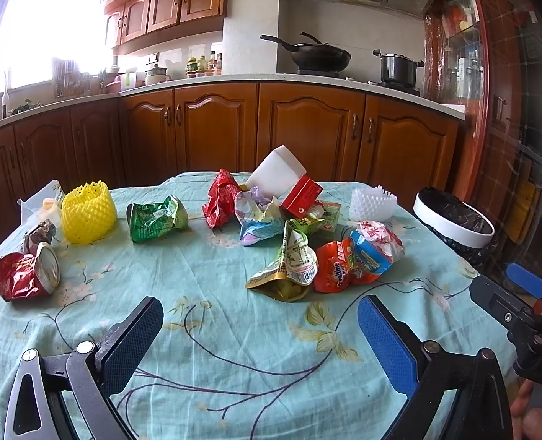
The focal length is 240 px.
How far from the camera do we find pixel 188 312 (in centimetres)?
18.8

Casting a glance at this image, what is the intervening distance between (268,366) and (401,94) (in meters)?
1.000

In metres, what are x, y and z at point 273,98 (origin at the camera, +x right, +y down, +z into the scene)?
(0.016, -0.521, 0.918)

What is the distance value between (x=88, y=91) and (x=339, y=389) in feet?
6.288

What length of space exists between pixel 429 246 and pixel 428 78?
54.11 inches

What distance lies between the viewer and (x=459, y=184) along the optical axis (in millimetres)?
821

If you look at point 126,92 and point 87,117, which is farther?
point 126,92

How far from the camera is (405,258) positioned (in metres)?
0.281

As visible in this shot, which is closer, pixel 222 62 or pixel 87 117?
pixel 87 117

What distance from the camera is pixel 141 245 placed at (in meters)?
0.276

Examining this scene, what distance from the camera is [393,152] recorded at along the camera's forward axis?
88.4cm

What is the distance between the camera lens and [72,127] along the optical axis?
836 mm

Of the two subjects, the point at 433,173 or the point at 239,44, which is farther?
the point at 239,44

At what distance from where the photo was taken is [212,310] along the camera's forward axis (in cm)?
19.5

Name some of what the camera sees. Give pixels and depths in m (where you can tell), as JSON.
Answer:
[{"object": "crushed green foil bag", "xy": [155, 221], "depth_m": 0.275}, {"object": "orange foil pouch", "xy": [333, 271], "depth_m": 0.226}, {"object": "green-and-gold torn packet", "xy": [289, 269], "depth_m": 0.206}, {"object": "smooth white block", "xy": [276, 174], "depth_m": 0.298}, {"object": "small red carton", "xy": [301, 198], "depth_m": 0.283}, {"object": "squashed red can", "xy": [27, 275]}]

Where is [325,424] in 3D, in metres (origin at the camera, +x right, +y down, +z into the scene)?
(0.038, 0.131, 0.107)

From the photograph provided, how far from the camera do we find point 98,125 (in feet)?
3.294

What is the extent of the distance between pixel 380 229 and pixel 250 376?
0.628 feet
